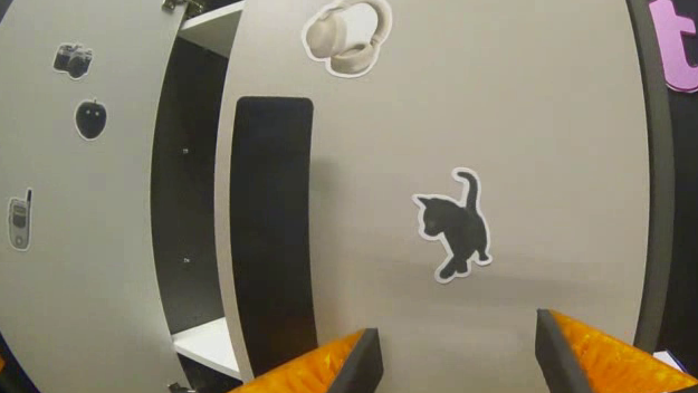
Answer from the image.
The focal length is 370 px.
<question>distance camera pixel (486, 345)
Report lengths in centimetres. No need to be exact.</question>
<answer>20</answer>
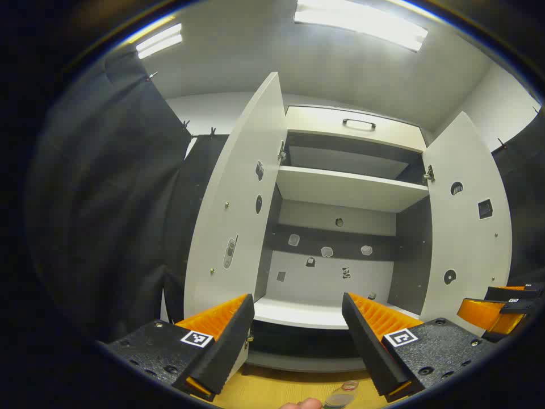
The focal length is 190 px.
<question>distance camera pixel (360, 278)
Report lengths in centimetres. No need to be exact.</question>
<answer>57</answer>
